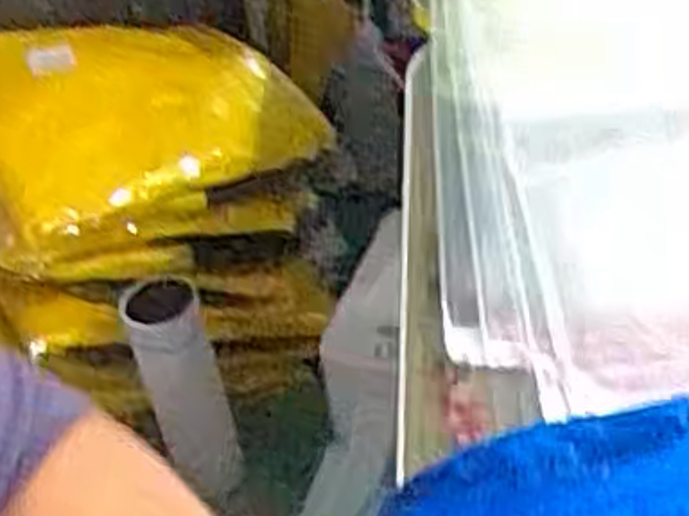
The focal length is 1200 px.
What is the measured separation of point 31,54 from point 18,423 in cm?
67.1

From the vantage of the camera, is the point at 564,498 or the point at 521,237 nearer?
the point at 564,498

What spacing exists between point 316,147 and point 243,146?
62mm

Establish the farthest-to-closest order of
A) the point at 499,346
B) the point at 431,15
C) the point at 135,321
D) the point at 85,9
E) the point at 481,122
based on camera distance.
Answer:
the point at 85,9
the point at 135,321
the point at 431,15
the point at 481,122
the point at 499,346

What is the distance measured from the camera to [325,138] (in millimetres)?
1034

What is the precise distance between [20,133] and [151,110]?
4.16 inches

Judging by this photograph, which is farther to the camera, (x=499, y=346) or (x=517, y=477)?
(x=499, y=346)

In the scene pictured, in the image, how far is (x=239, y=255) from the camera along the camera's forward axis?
3.560ft

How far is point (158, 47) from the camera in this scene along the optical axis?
1.056 meters

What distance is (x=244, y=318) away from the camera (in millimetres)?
1121

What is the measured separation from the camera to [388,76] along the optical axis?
45.69 inches

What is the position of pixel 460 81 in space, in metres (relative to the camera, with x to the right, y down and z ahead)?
(0.074, -0.113, 0.766)

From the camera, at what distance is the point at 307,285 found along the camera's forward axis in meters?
1.103

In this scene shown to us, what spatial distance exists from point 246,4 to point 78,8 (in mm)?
166

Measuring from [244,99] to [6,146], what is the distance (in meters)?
0.196

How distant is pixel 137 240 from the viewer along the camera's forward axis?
3.358ft

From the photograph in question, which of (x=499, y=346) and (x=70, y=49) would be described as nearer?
(x=499, y=346)

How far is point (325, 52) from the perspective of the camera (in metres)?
1.211

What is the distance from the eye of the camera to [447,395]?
566 mm

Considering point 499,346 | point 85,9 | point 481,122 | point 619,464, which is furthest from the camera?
point 85,9

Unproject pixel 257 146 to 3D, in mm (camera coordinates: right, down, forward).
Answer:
(-73, -95, 1032)

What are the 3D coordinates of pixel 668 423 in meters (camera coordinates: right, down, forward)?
(0.113, 0.058, 0.411)

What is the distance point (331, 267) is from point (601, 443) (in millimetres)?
693
